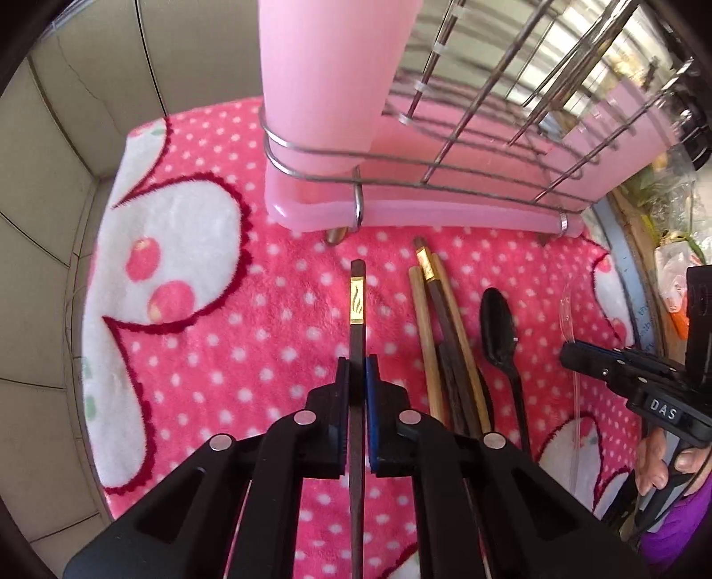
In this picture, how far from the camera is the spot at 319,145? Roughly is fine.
About 4 inches
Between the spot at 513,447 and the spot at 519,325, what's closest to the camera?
The spot at 513,447
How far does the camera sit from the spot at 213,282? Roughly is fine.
About 6 inches
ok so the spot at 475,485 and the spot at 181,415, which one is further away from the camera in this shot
The spot at 181,415
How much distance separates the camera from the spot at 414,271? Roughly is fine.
About 6 inches
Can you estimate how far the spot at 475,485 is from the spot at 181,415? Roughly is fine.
About 6 inches
